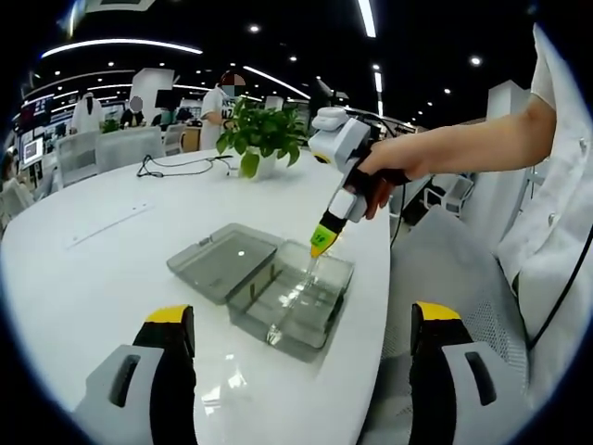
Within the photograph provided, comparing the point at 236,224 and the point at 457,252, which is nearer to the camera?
the point at 457,252

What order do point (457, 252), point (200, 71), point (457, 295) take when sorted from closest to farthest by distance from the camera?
point (457, 295) → point (457, 252) → point (200, 71)

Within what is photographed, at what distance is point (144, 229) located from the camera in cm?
31.5

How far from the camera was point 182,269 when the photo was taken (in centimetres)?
22.8

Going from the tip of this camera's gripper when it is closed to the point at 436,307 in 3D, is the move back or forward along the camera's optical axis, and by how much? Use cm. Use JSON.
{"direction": "back", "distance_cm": 2.9}

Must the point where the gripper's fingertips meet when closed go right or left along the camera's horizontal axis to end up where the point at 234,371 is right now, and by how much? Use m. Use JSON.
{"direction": "left", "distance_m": 0.072}

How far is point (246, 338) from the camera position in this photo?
0.191m

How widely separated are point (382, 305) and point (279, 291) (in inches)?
6.47

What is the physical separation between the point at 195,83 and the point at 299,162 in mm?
5293

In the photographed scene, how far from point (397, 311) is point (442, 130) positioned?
0.276m

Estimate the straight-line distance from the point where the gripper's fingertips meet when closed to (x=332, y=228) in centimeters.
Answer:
12.9

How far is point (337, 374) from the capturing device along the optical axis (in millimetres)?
167

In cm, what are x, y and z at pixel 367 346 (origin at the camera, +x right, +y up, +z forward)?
(8.6, -16.1, 20.3)

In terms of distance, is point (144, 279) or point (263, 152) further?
point (263, 152)

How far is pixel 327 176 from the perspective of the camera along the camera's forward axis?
0.983 meters

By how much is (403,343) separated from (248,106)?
813 mm

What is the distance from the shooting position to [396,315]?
257 millimetres

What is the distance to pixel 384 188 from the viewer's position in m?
0.248

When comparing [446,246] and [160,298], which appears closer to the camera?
[160,298]

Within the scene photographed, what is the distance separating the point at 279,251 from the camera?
0.295 meters

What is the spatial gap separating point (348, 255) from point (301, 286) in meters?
0.143

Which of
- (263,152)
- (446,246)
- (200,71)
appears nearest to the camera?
(446,246)

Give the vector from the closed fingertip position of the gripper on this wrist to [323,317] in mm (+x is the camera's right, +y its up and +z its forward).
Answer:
(28, -72, 125)

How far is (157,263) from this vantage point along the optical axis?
0.253 meters

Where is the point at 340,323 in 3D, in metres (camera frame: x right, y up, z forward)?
(0.054, -0.139, 0.236)

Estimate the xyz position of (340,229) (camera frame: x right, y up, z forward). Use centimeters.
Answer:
(4.8, -1.0, 23.0)

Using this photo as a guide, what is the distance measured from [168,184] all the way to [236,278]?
521 millimetres
